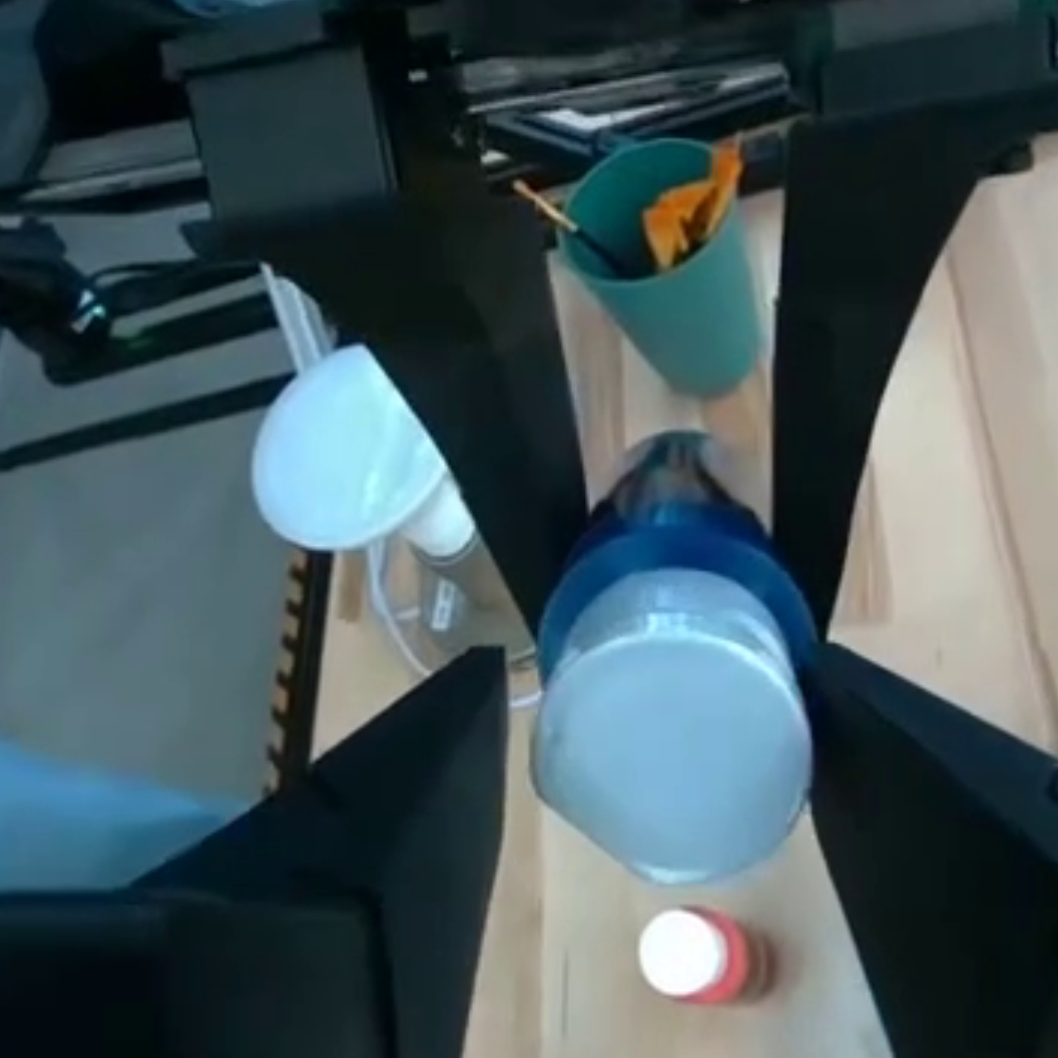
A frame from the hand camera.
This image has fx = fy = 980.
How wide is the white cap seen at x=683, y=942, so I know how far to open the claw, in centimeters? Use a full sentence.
The true width of the white cap seen at x=683, y=942 is 3.0 centimeters.
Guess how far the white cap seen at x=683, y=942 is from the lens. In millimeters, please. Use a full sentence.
The white cap seen at x=683, y=942 has a depth from the camera of 335 millimeters.
